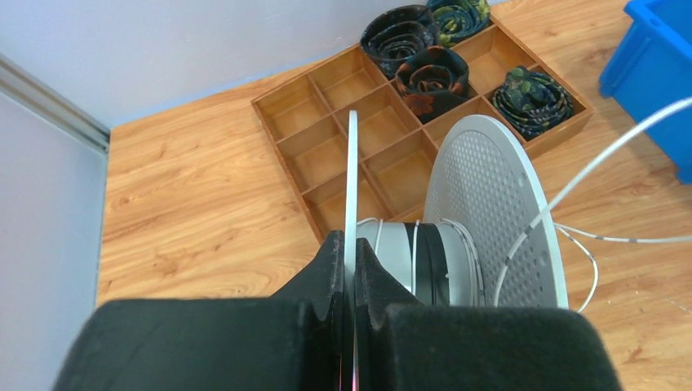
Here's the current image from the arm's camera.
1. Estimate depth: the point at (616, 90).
43.4 centimetres
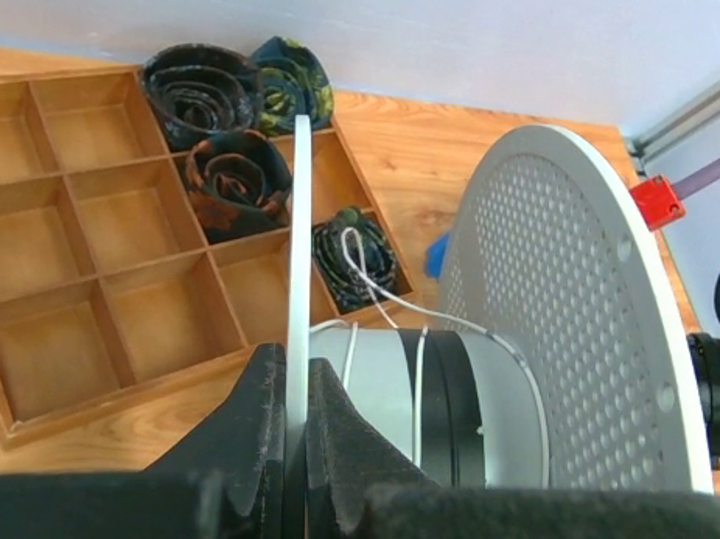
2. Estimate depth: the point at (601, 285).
13.9 centimetres
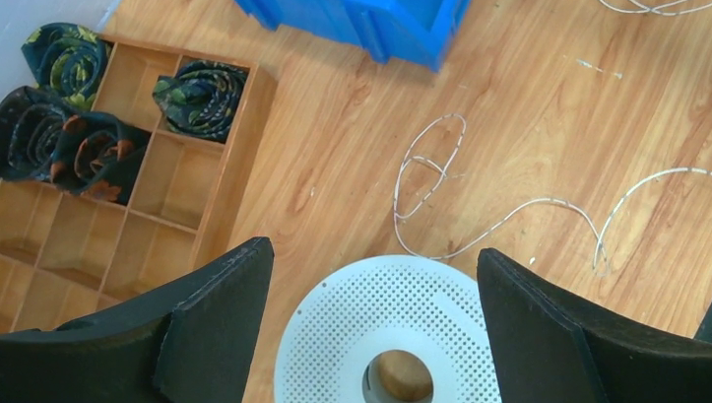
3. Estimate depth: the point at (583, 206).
36.8 centimetres
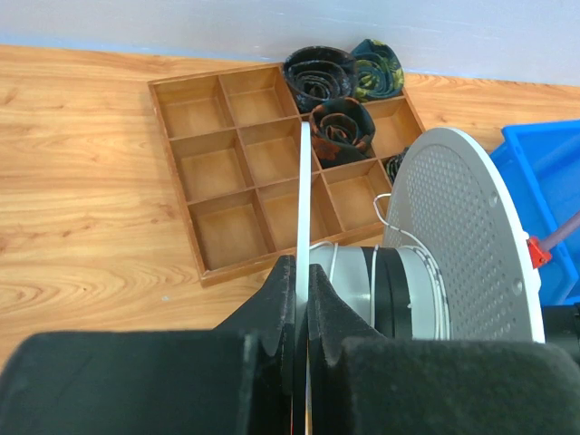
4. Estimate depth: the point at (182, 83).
51.0 centimetres
